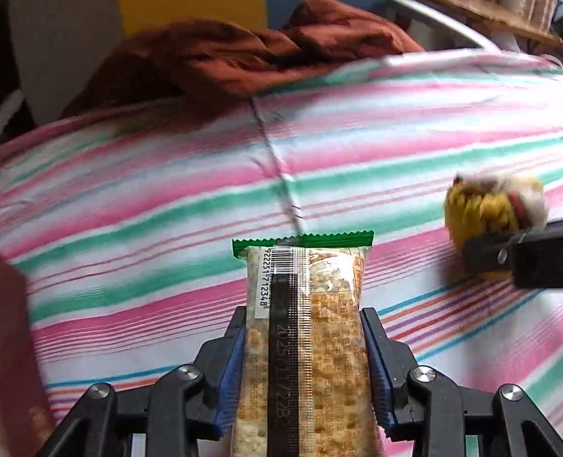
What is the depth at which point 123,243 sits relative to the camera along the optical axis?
0.189 metres

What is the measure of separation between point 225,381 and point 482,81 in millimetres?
449

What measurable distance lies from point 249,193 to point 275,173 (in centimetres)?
2.6

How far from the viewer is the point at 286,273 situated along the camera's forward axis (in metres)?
0.112

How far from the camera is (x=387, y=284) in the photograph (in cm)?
16.0

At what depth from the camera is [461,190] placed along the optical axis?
0.151m

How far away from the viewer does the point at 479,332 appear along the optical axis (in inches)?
5.36

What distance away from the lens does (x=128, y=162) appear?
24.1cm

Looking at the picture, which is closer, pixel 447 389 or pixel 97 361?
pixel 447 389

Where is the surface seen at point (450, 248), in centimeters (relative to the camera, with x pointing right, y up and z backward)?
(10.6, -1.2, -17.1)

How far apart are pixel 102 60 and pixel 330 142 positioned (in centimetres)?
78.0

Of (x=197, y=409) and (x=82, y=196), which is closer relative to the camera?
(x=197, y=409)

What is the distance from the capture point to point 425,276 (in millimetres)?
161

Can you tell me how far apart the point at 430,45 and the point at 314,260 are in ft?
4.745

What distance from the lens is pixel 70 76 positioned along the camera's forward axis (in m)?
0.635

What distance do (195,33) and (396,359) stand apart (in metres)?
0.305

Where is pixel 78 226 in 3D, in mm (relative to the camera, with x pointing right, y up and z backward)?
(-161, 3, -203)

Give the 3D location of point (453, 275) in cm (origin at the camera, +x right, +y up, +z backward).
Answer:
(10.2, -2.8, -16.0)

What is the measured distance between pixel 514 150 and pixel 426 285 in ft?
0.656

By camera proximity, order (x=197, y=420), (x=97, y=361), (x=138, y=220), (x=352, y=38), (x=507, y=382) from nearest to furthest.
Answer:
(x=197, y=420)
(x=507, y=382)
(x=97, y=361)
(x=138, y=220)
(x=352, y=38)

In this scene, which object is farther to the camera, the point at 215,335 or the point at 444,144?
the point at 444,144

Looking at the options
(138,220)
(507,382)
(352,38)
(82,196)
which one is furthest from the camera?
(352,38)

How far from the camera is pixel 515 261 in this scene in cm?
8.4
